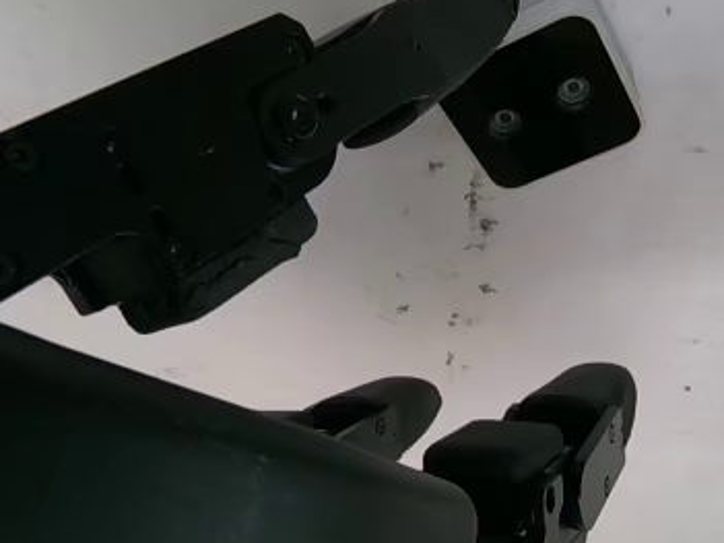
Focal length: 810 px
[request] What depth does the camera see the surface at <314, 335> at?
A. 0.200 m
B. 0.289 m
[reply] B
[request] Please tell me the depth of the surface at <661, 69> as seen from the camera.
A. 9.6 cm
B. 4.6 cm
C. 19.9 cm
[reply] C
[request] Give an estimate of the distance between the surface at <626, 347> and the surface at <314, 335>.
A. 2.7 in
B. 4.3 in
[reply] B
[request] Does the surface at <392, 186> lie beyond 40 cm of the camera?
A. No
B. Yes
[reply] A
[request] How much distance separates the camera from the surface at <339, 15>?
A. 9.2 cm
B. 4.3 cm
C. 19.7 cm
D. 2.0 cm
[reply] C
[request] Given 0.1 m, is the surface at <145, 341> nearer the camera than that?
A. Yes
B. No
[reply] B
